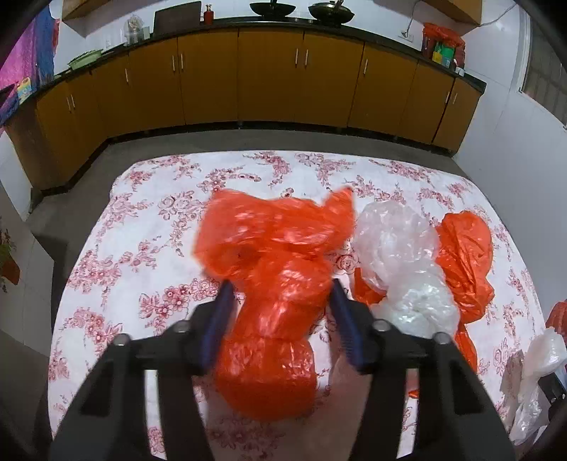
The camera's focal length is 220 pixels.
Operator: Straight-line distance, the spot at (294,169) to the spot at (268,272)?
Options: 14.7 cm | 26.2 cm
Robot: 14.7 cm
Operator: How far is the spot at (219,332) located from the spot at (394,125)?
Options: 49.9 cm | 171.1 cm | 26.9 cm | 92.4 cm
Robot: 171.1 cm
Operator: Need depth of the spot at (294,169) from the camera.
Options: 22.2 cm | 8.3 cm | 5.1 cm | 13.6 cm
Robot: 22.2 cm
